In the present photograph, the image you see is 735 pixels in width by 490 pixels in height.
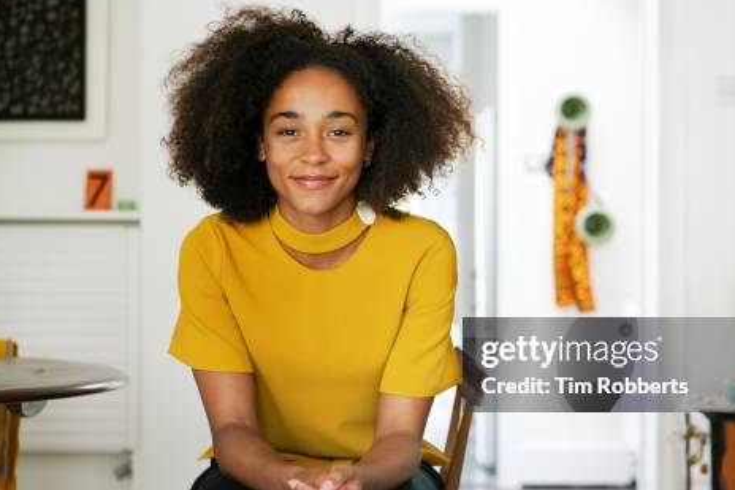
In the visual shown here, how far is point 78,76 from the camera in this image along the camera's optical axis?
4061mm

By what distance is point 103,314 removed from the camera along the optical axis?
3.89 metres

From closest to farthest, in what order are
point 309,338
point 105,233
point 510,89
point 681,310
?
point 309,338 < point 681,310 < point 105,233 < point 510,89

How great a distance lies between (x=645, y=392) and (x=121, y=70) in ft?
7.08

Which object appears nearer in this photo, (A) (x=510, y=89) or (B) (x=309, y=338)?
(B) (x=309, y=338)

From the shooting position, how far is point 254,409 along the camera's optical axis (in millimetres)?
1715

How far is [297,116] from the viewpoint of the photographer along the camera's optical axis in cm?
173

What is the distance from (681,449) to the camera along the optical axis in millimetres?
3261

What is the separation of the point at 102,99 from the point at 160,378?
1.07 m

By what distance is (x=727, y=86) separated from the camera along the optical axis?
328 centimetres

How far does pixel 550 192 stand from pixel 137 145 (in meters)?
2.03

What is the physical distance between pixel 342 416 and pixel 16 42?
2780mm

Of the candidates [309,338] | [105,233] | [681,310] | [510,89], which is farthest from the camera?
[510,89]

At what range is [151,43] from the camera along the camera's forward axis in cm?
368

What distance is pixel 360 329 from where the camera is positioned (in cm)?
174

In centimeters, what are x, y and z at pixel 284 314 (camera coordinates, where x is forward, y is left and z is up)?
(174, 13, -11)

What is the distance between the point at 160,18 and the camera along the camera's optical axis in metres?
3.67

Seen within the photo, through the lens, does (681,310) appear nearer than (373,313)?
No

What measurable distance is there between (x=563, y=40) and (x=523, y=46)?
0.19 metres

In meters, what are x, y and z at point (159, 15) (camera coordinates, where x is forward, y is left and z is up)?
(3.66, 0.68, 0.75)

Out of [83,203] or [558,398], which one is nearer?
[83,203]

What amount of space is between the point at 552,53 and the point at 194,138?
143 inches

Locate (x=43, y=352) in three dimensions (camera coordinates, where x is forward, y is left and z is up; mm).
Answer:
(3891, 1121, -373)
